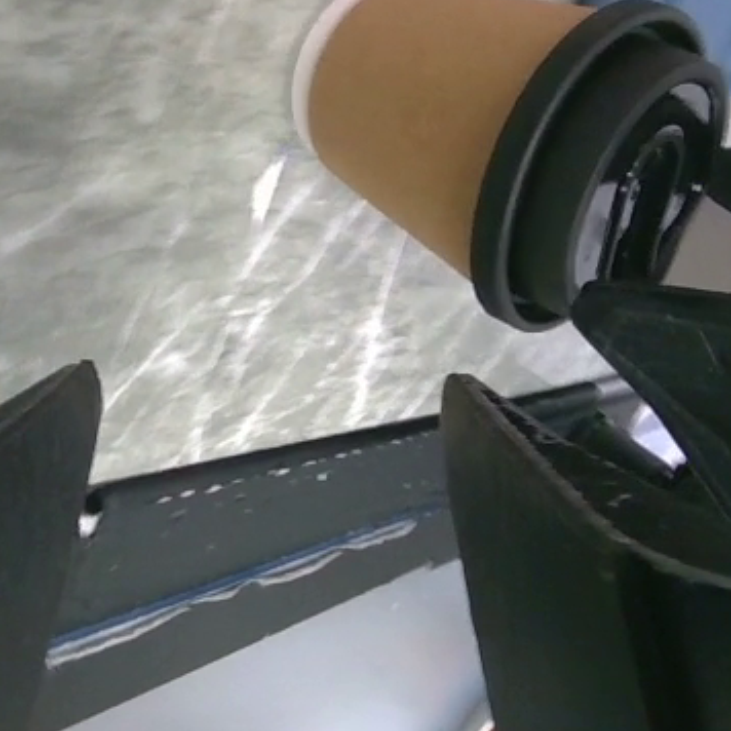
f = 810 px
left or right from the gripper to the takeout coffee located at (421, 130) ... right
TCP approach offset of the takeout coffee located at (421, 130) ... 8 centimetres
